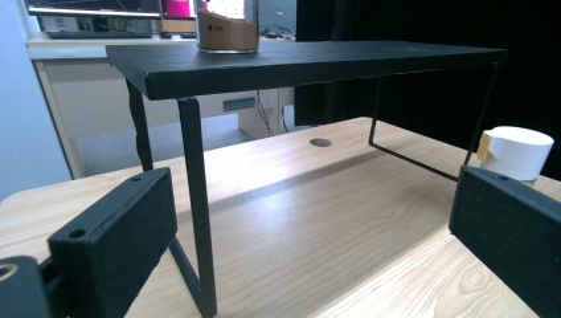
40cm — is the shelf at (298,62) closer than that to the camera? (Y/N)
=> Y
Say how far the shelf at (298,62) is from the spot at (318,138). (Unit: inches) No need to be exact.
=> 19
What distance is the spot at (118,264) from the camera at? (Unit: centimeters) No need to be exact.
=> 6
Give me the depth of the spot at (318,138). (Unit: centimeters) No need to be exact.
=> 69
